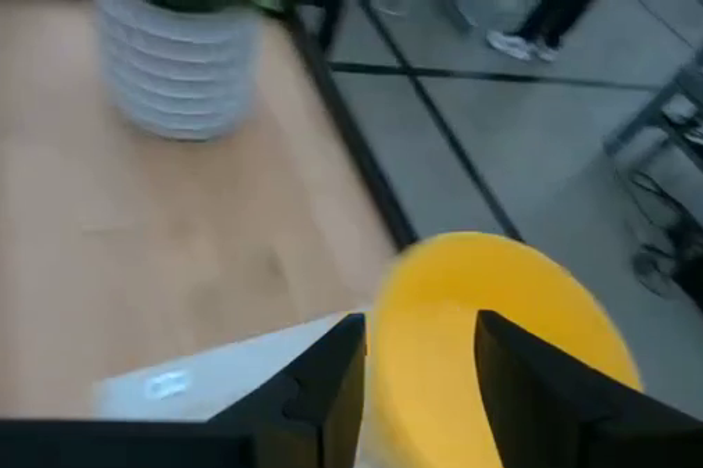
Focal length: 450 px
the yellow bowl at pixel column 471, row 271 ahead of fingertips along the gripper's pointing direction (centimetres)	7.5
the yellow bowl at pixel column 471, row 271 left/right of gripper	right
